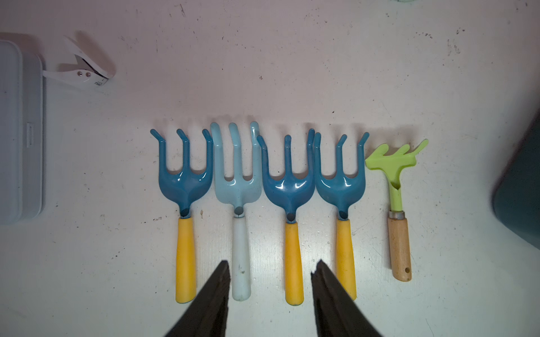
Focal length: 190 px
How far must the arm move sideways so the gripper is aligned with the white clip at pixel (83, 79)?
left 225 mm

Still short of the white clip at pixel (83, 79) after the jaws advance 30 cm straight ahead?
nope

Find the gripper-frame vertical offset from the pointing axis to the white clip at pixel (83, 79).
up 73 mm

